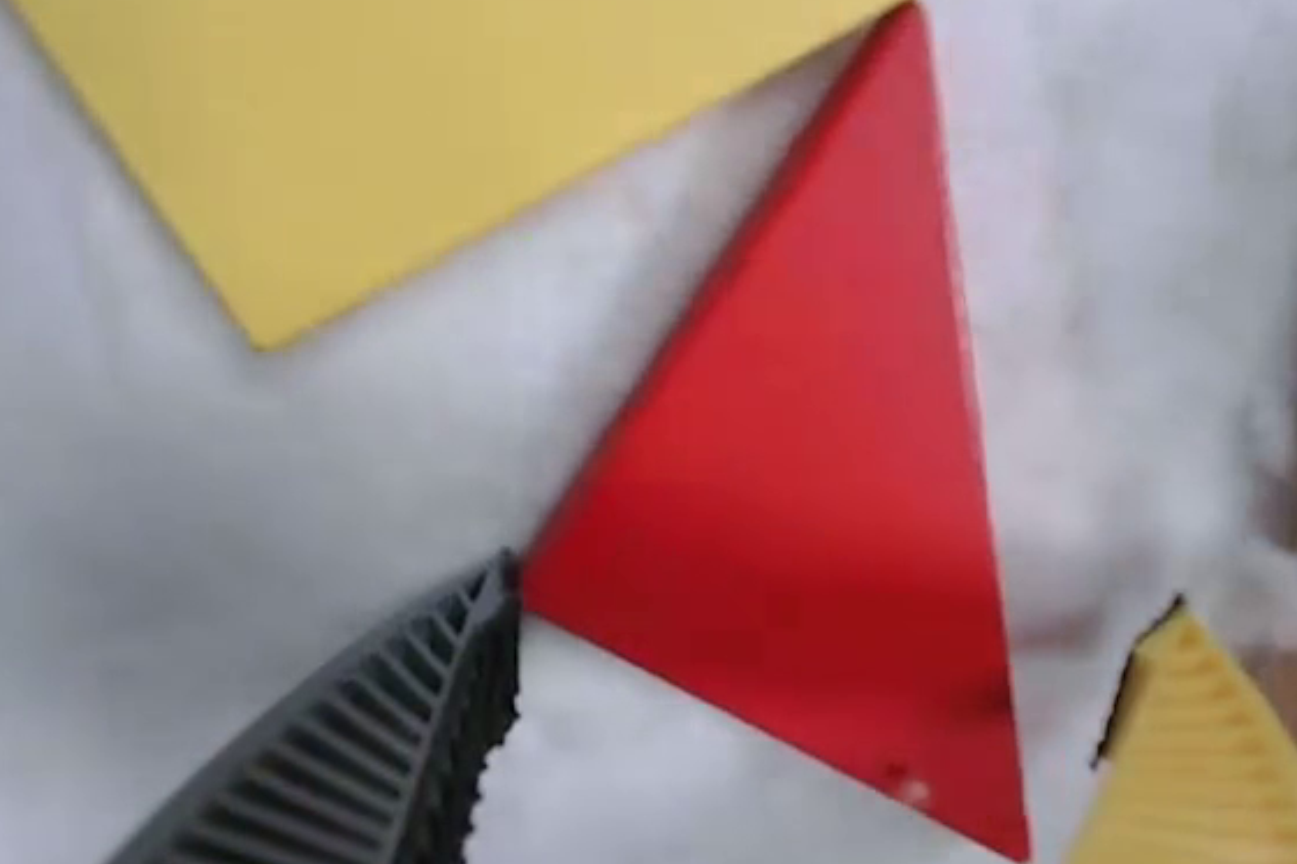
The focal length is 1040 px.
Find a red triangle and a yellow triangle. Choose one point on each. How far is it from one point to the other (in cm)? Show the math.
Red triangle: pixel (772, 533), depth ≈ 10.9 cm
Yellow triangle: pixel (339, 59), depth ≈ 9.0 cm
Offset across the image ≈ 5.9 cm
Depth offset = 10.9 - 9.0 = 1.9 cm
Straight-line distance = √(offset across the image² + depth offset²) = √(5.9² + 1.9²) = 6.2 cm
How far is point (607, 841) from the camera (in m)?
0.132
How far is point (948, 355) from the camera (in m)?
0.102
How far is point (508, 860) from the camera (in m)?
0.133
